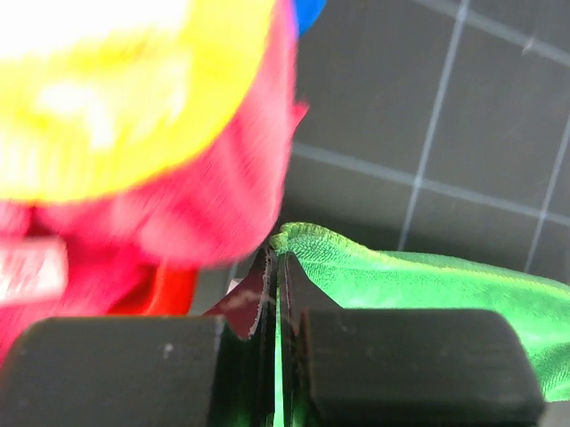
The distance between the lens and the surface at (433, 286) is 209mm.
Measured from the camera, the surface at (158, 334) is 32mm away.
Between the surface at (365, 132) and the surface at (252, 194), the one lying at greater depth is the surface at (365, 132).
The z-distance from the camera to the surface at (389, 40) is 207mm.
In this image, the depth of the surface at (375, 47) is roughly 206mm.
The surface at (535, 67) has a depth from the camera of 234mm.
